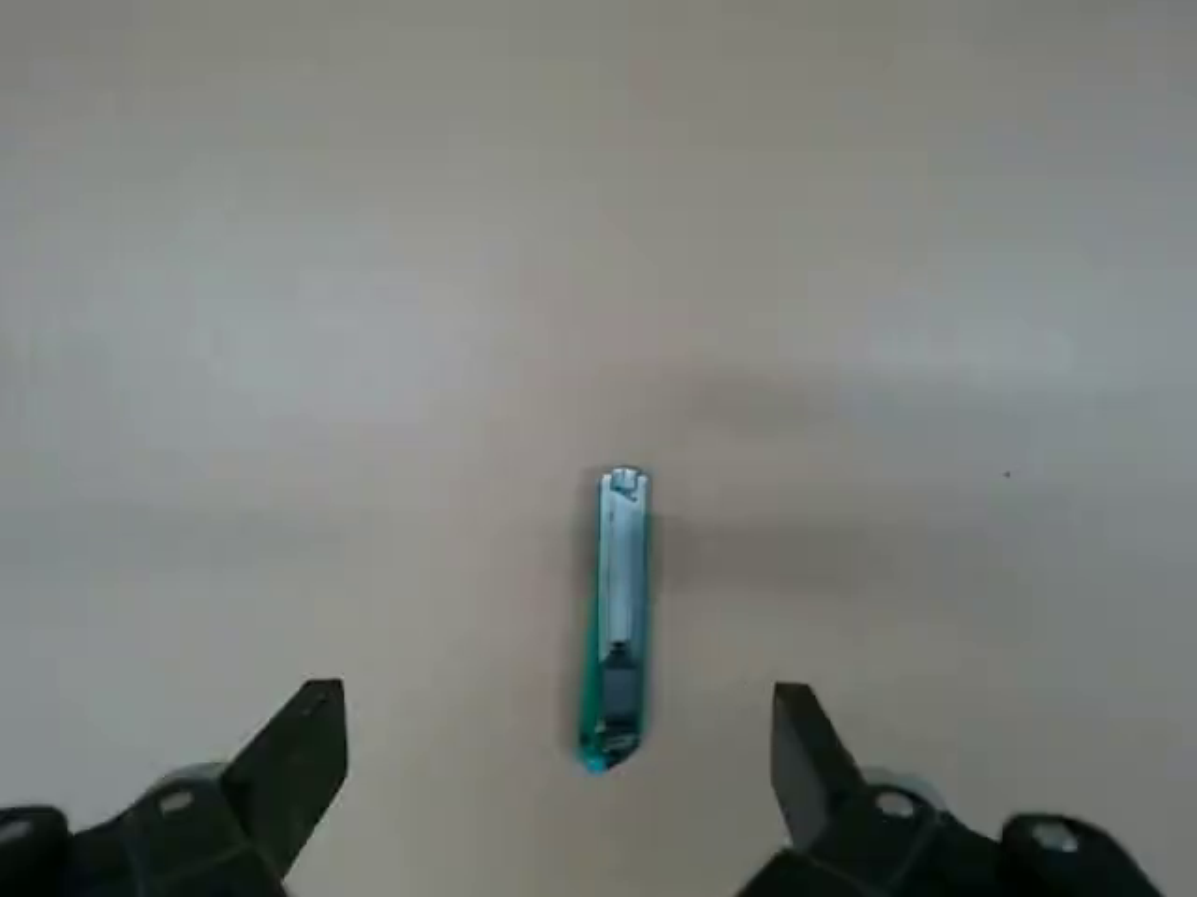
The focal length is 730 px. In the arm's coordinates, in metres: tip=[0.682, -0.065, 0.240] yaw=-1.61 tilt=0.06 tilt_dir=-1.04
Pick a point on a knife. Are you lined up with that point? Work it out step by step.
Knife: pixel (618, 621)
Spot straight below the gripper: (571, 512)
Error right in the picture: about 0.024 m
Error up in the picture: about -0.057 m
Picture right, in the arm's axes = (cos(yaw), sin(yaw)) = (cos(-1.61), sin(-1.61)) = (-0.039, -0.999)
Picture up, in the arm's axes = (-sin(yaw), cos(yaw)) = (0.999, -0.039)
Move = error right * picture right + error up * picture up = 0.024 * (-0.039, -0.999) + (-0.057) * (0.999, -0.039) = (-0.058, -0.022) m
Target = tip + move = (0.682, -0.065) + (-0.058, -0.022) = (0.624, -0.087) m
Distance to move = sqrt((-0.058)^2 + (-0.022)^2) = 0.062 m
Lined up (within 0.02 m)? 0.062 >= 0.02, so no
